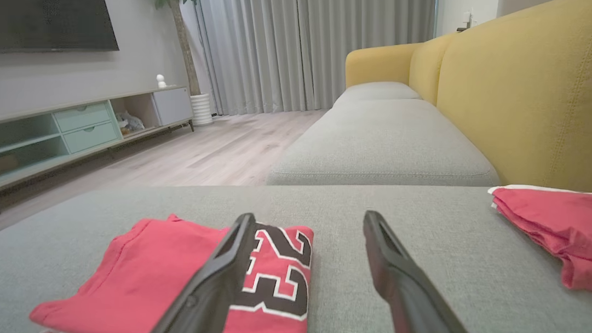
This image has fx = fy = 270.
Is the spot at x=50, y=189 or the spot at x=455, y=21 the nearer one? spot at x=50, y=189
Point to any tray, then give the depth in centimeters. no tray visible
What is the depth value of the garment seen at x=152, y=280 in centimeters? A rough figure will do. 23
